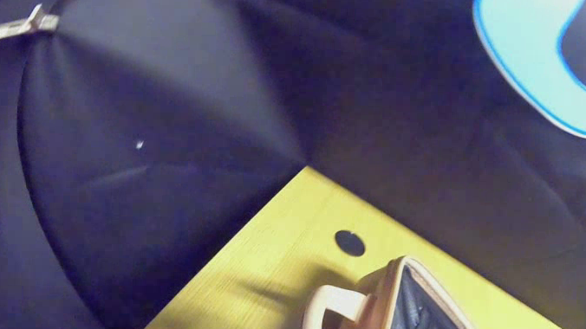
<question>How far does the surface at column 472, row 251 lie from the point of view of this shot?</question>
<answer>Approx. 440mm.</answer>
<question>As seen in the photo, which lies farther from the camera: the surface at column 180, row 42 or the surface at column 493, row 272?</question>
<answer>The surface at column 493, row 272.</answer>
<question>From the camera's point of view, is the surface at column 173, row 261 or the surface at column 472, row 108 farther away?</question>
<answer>The surface at column 173, row 261.</answer>
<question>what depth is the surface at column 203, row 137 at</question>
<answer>Approx. 430mm.</answer>
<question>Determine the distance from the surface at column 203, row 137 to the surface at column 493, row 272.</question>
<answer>Approx. 642mm.</answer>
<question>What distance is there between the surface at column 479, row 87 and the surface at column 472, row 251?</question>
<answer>Approx. 369mm.</answer>
